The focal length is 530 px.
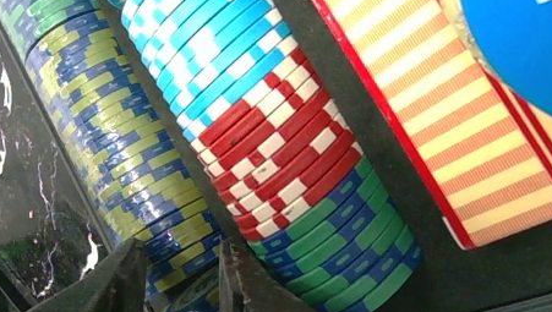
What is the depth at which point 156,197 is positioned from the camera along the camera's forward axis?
14.7cm

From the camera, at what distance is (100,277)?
106mm

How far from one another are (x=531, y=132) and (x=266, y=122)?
1.96 inches

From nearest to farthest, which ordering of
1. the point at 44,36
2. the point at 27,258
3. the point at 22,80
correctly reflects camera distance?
the point at 44,36
the point at 22,80
the point at 27,258

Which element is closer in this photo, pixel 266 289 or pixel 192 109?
pixel 266 289

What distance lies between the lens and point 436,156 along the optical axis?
101 millimetres

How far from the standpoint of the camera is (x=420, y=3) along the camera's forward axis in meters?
0.096

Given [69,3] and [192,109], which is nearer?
[192,109]

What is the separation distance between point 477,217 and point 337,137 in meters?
0.033

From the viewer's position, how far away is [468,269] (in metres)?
0.110

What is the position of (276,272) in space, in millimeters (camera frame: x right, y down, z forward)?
(0, 27, 122)

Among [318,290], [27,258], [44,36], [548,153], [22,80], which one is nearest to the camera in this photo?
[548,153]

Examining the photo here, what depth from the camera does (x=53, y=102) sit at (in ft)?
0.511

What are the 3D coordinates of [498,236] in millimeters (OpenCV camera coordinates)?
(38, 14, 97)

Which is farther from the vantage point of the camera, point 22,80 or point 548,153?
point 22,80

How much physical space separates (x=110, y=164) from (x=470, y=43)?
0.103 meters

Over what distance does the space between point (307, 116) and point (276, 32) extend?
21 mm

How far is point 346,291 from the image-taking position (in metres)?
0.113

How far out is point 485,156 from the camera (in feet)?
0.314

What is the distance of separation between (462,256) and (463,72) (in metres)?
0.038

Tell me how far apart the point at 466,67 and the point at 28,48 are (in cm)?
12.7

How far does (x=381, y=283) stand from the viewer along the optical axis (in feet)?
0.367

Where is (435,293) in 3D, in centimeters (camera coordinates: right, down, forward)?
(3.3, 2.9, 11.6)
